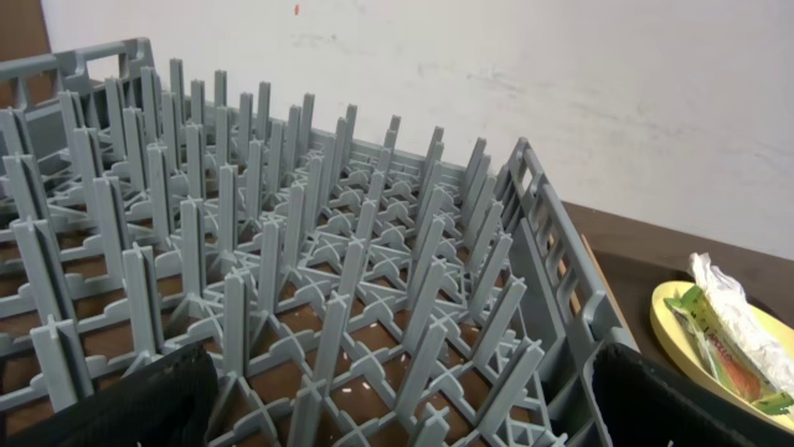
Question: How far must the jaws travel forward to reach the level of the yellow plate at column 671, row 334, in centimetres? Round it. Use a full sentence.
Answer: Along the gripper's pointing direction, the yellow plate at column 671, row 334 lies ahead of the fingertips by 23 cm.

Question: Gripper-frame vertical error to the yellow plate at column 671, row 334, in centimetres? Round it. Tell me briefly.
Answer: You'd move 19 cm down.

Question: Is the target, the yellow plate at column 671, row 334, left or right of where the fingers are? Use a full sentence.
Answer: Relative to the gripper, the yellow plate at column 671, row 334 is on the right.

